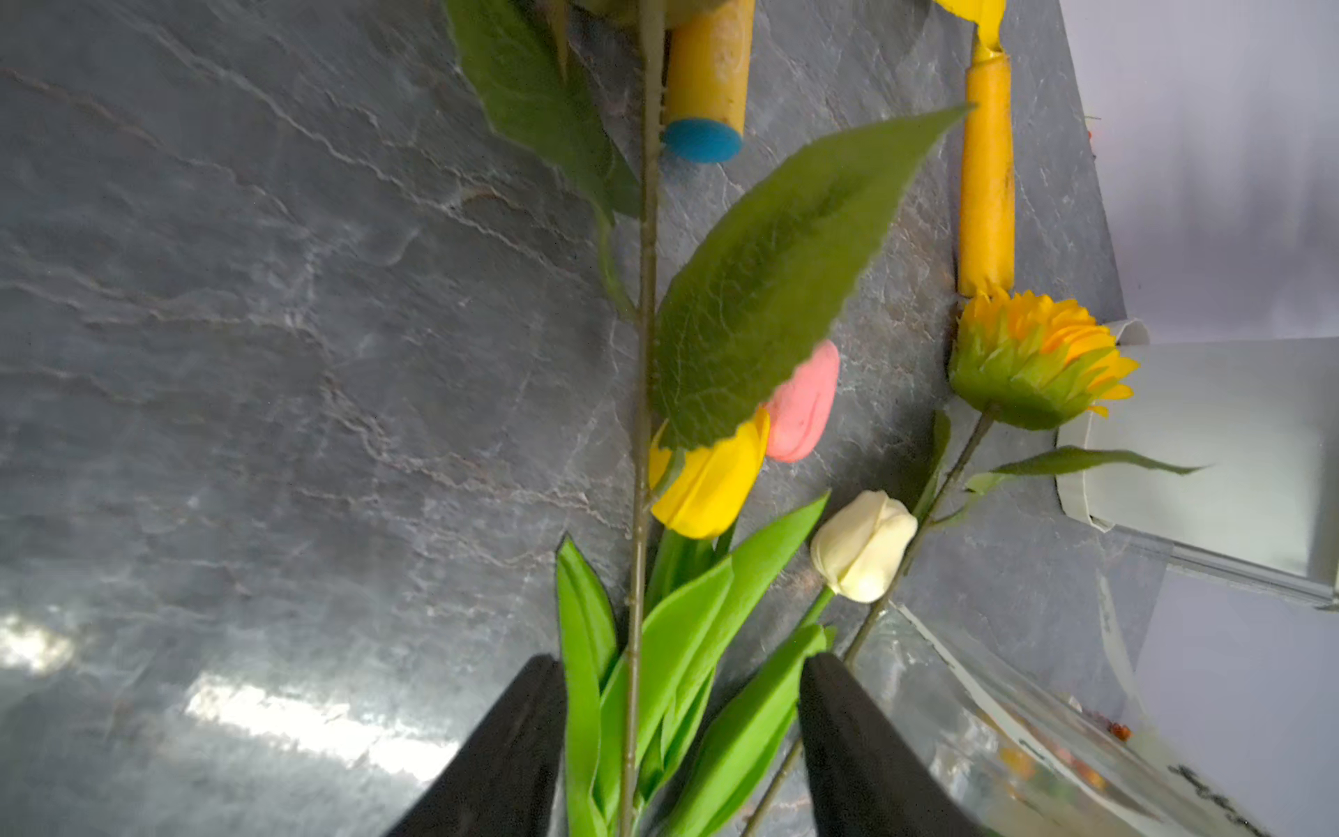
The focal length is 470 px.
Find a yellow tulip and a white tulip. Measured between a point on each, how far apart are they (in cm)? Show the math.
Yellow tulip: at (699, 507), depth ~ 13.7 cm
White tulip: at (858, 547), depth ~ 19.0 cm
Offset across the image ~ 7.1 cm
Depth offset = 19.0 - 13.7 = 5.3 cm
Distance = sqrt(offset across the image**2 + depth offset**2) = sqrt(7.1**2 + 5.3**2) = 8.9 cm
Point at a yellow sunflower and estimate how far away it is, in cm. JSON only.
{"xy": [1039, 361], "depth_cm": 21.9}
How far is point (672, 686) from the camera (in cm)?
14.8
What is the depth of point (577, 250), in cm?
14.2
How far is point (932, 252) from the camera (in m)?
0.243
